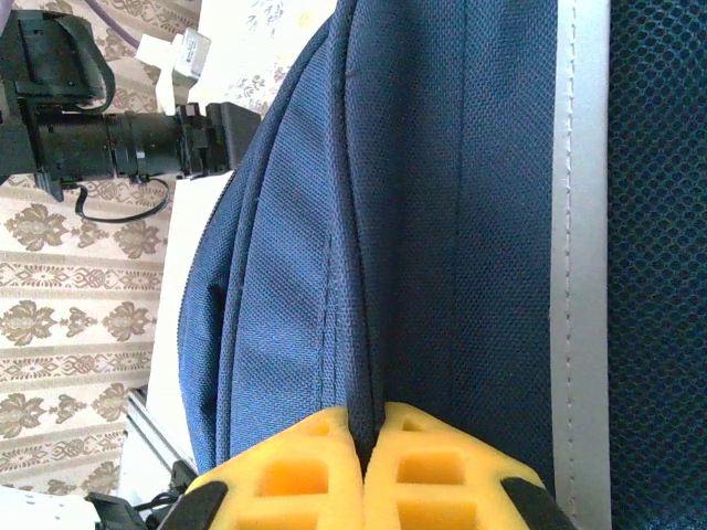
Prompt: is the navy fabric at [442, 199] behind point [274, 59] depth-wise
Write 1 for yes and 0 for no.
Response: 0

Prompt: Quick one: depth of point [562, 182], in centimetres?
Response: Looks like 8.7 cm.

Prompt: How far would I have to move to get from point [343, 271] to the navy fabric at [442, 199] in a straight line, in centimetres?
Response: Roughly 3.1 cm in a straight line.

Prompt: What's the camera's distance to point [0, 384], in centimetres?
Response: Estimated at 61.1 cm.

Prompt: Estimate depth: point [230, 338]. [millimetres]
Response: 114 mm or so.

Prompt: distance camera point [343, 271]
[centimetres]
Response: Estimated at 8.2 cm.

